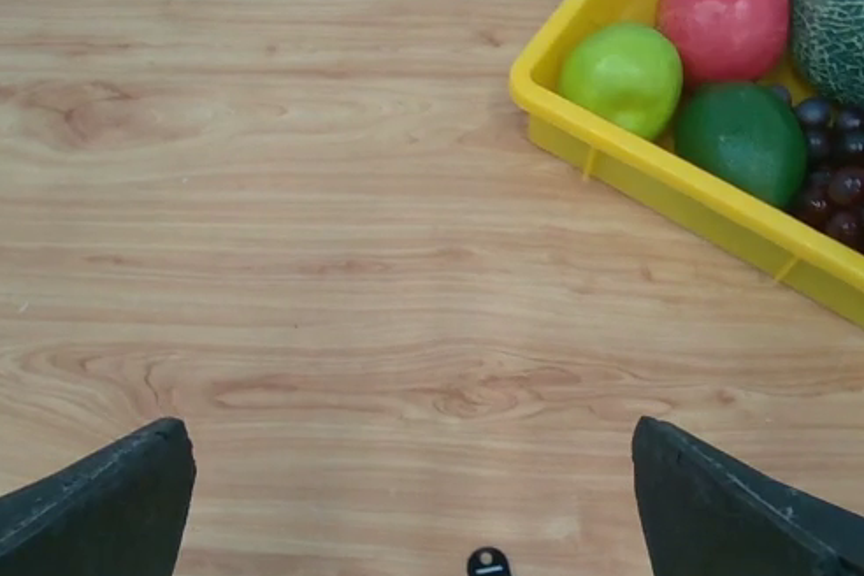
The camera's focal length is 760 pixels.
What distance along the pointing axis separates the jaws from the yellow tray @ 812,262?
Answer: 196 mm.
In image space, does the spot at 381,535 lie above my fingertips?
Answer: No.
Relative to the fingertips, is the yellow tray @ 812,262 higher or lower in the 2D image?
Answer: Higher.
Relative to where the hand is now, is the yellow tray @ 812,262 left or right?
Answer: Right.
